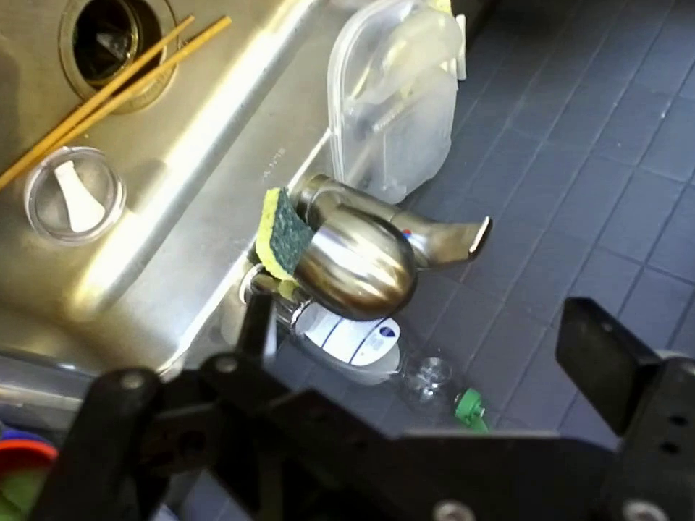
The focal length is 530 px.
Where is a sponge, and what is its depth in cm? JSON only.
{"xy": [285, 234], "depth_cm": 46.7}
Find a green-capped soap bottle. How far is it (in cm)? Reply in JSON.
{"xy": [358, 343], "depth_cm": 52.5}
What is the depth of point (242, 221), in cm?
51.0
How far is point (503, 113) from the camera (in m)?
0.628
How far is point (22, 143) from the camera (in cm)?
41.6
